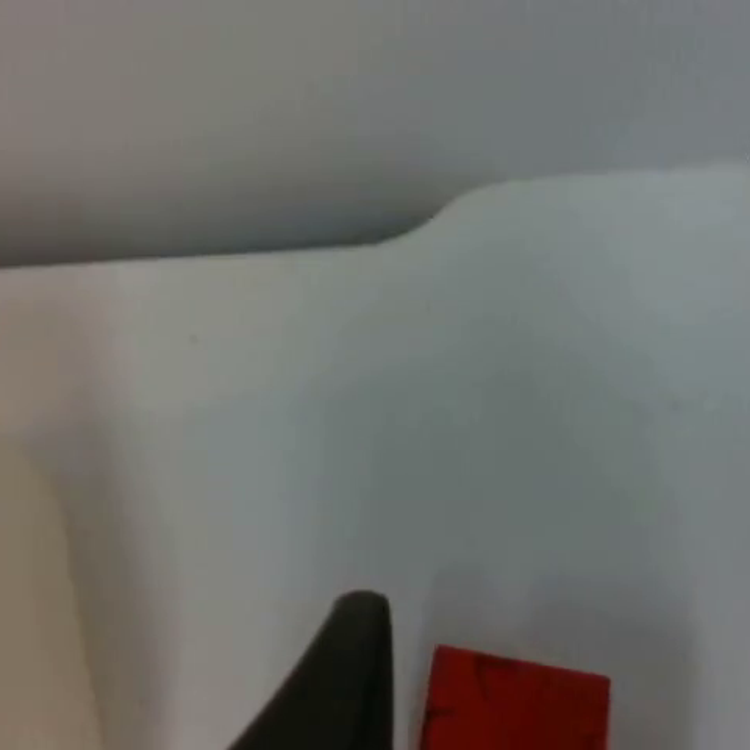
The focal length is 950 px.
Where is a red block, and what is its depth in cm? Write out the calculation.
Pixel: (486, 702)
Endpoints: (426, 697), (609, 708)
Size in pixels = sqrt((609 - 426)**2 + (708 - 697)**2) = 183 px
Real size ~ 4.7 cm
Depth = focal length * real size / size in pixels = 950 * 4.7 / 183 = 24.4 cm
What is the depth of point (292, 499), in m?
0.336
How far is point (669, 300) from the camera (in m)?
0.362
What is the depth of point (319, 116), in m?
0.374
